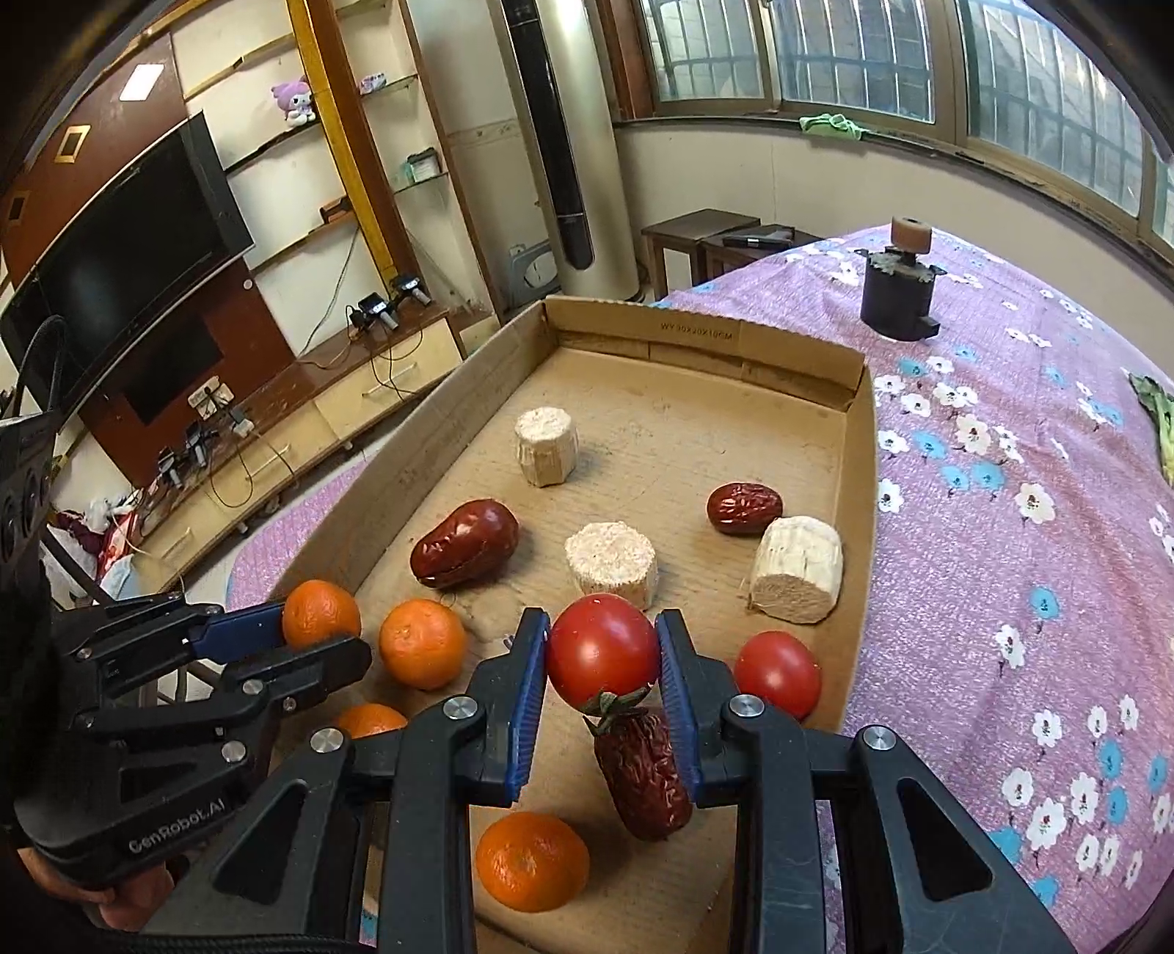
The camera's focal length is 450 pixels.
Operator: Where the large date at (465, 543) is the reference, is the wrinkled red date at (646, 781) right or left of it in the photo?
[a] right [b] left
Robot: [a]
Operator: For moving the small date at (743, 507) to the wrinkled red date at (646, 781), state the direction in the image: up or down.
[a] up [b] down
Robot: [b]
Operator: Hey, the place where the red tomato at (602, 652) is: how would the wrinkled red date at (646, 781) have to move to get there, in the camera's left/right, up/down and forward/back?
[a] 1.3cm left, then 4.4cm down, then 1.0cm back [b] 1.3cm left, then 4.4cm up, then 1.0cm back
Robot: [b]
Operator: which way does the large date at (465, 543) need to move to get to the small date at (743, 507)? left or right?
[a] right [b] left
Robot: [a]
